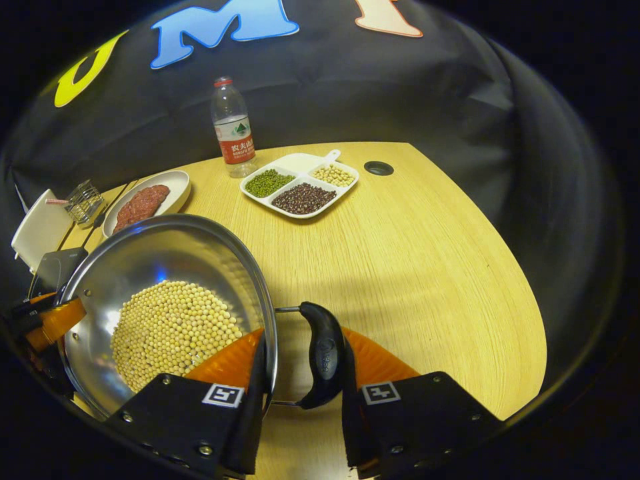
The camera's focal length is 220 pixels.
> How far is point column 379, row 125 from me, looking through this camera (cm)? Round it.
42
> At what distance from the camera does the wooden table at pixel column 423, row 267 appear (cm)? Round it.
21
> How far does the camera sit from point column 315, row 212 (cm)? Round it.
26
> Estimate depth: point column 307, row 147. In cm, please. Round it.
44
> Point column 192, row 295 from the wooden table at pixel column 423, row 267, distance (cm)? Round it.
25
> What depth does the camera see point column 353, row 323 at (cm)? Round it.
18
> Please determine how far apart point column 353, row 323 and point column 334, row 291 are. In cm, please. Round it.
4
> What's the as-the-crow-flies distance from point column 225, row 321 to point column 379, row 125 (cm)? Round it.
51
